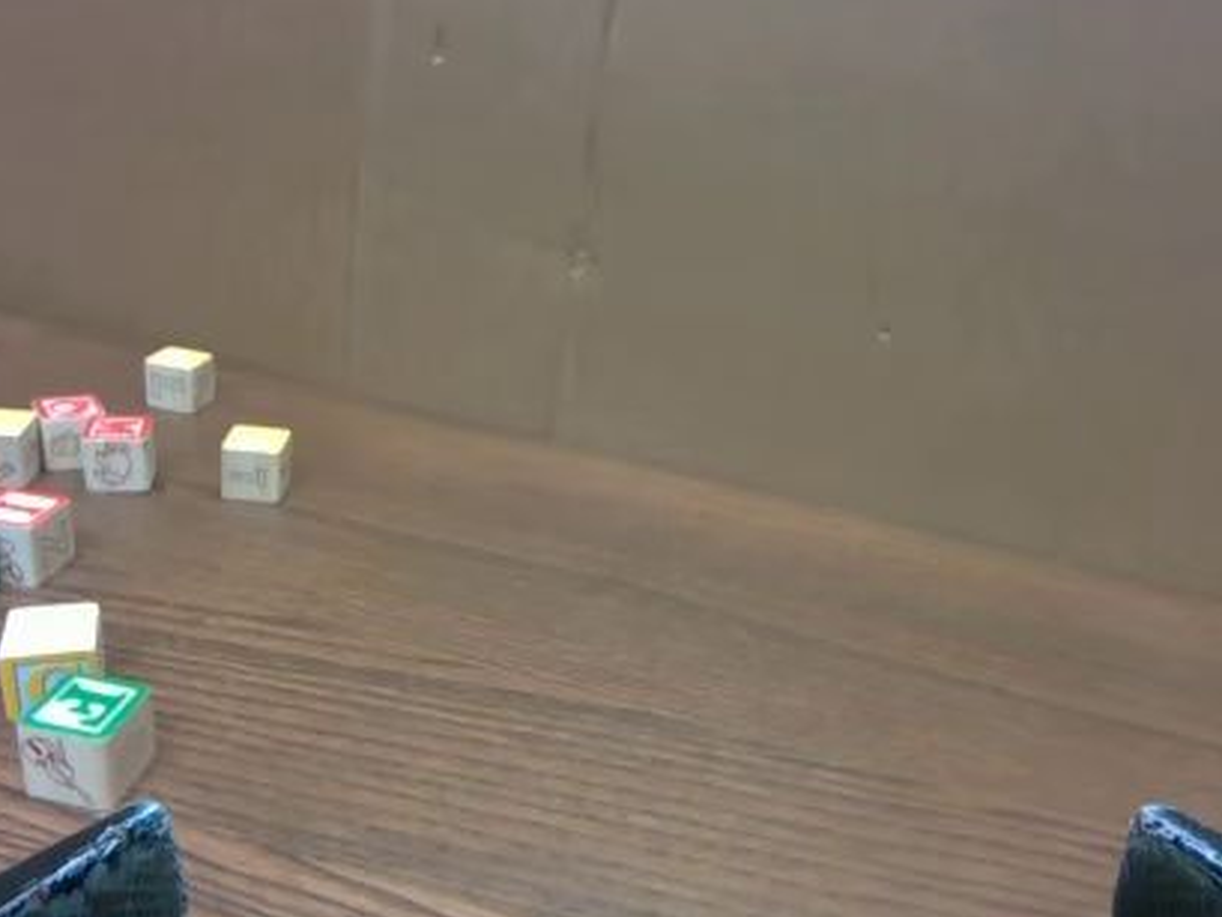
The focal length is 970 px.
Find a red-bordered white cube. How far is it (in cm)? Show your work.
Location: (31, 518)
Edge pixels: (7, 490), (53, 574)
Span in pixels = sqrt((53 - 7)**2 + (574 - 490)**2) = 96 px
Physical span ~ 4.1 cm
Distance from the camera = focal length * physical span / span in pixels = 970 * 4.1 / 96 = 41.4 cm
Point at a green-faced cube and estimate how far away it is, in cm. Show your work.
Location: (85, 733)
Edge pixels: (86, 676), (86, 807)
Span in pixels = 807 - 676 = 131 px
Physical span ~ 4.2 cm
Distance from the camera = focal length * physical span / span in pixels = 970 * 4.2 / 131 = 31.1 cm
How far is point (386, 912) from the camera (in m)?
0.299
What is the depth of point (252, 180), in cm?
62.5
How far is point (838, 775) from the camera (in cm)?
39.2
